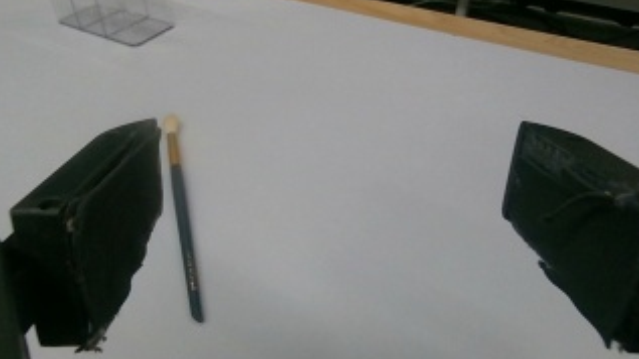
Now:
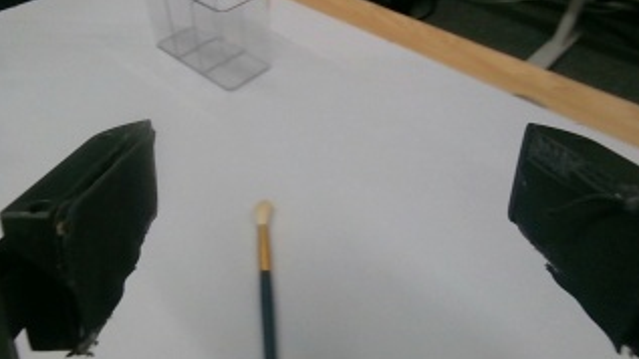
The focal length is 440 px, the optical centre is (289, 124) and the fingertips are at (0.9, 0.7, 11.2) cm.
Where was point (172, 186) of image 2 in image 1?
[91, 130]
